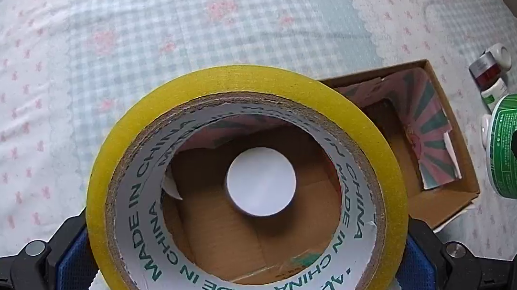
Query: Is the white lid @ (261, 182) more than 14 centimetres in width? Yes or no?
Result: No.
Query: What's the distance from my viewpoint to the cardboard box @ (235, 247) in centimetres? Use a full sentence.
Result: The distance between the lens and the cardboard box @ (235, 247) is 28.7 centimetres.
Query: How far off is the white lid @ (261, 182) from whoever took this picture in centimetres? Use a full sentence.
Result: Seen from the camera, the white lid @ (261, 182) lies at a depth of 27.6 centimetres.
